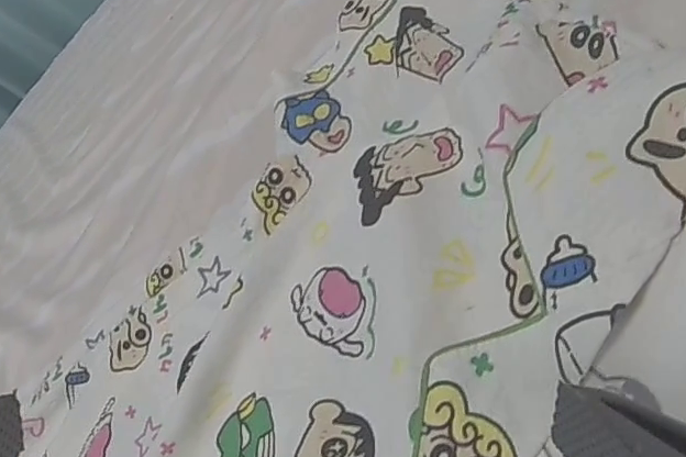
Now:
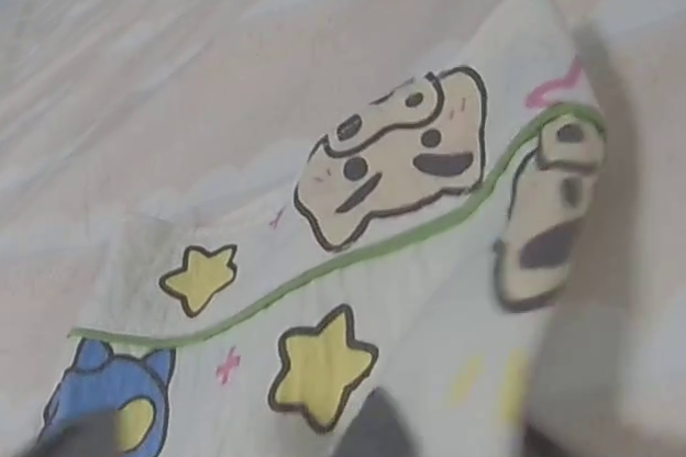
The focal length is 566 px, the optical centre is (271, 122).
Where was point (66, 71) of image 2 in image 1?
[137, 118]
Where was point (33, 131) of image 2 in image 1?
[135, 150]
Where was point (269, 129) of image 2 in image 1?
[315, 37]
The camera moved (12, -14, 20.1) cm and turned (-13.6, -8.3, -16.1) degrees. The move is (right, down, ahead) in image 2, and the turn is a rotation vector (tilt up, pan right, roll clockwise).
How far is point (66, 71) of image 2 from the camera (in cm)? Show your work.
In image 1: (137, 118)
Lens distortion: too large to triangulate
Estimated depth ≈ 40.6 cm
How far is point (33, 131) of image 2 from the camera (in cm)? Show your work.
In image 1: (135, 150)
Lens distortion: too large to triangulate
Estimated depth ≈ 36.5 cm
